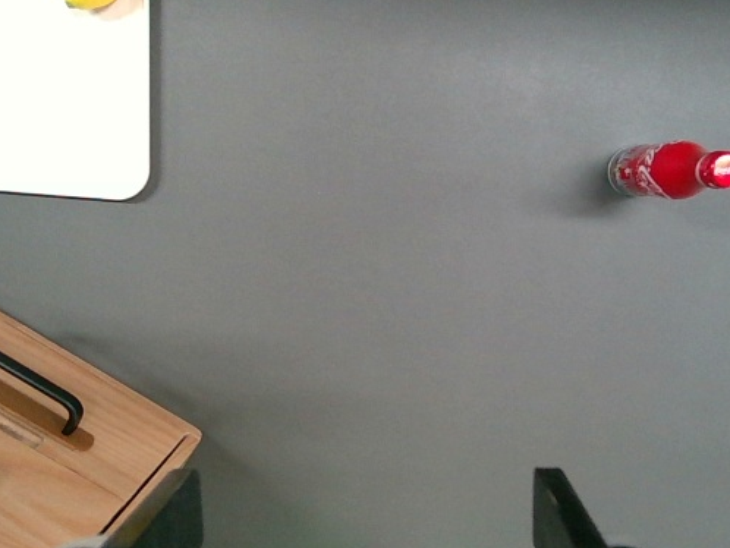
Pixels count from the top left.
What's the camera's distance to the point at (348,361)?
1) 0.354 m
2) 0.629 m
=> 2
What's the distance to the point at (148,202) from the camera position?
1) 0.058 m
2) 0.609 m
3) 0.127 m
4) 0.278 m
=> 2
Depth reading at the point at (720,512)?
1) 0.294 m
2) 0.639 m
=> 2
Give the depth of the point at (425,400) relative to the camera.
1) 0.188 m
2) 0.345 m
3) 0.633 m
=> 3
